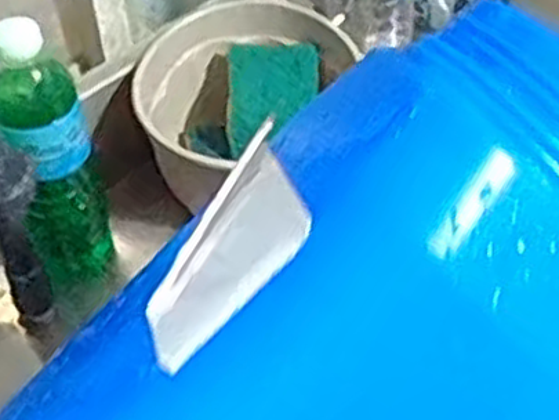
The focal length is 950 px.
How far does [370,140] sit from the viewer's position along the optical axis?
0.329 meters

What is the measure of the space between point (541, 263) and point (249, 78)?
1.504 ft

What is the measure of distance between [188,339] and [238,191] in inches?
3.36

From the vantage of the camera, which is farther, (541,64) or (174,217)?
(174,217)

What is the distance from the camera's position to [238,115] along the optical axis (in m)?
0.741

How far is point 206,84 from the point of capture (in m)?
0.767

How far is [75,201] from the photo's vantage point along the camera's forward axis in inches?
26.19

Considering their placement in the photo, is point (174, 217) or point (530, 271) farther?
point (174, 217)

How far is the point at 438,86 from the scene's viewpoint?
33.4 centimetres

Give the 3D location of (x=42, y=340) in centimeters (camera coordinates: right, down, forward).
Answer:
(-17.3, 9.5, 68.1)

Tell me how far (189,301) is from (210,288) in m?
0.010

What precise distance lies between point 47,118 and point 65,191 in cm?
6.5

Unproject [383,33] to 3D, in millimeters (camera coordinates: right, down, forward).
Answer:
(92, -157, 864)

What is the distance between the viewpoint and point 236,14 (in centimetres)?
76.1

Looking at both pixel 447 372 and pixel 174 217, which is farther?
pixel 174 217

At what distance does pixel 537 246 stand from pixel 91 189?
418mm

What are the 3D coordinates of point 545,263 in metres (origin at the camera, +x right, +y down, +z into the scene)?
(0.087, 0.018, 0.319)

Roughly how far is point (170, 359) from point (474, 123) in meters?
0.129

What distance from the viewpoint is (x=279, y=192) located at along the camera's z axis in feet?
1.160

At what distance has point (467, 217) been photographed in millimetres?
308

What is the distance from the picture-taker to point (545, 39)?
1.098ft
